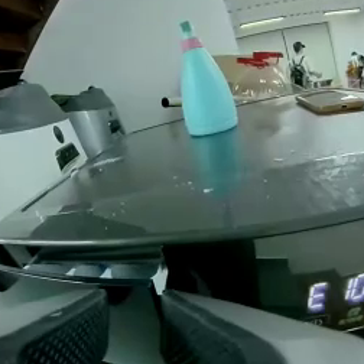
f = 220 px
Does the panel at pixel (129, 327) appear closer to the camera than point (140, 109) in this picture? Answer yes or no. Yes.
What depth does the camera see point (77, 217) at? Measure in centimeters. Approximately 14.7 centimeters.
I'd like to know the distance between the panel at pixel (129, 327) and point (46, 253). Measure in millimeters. About 76 millimeters apart.
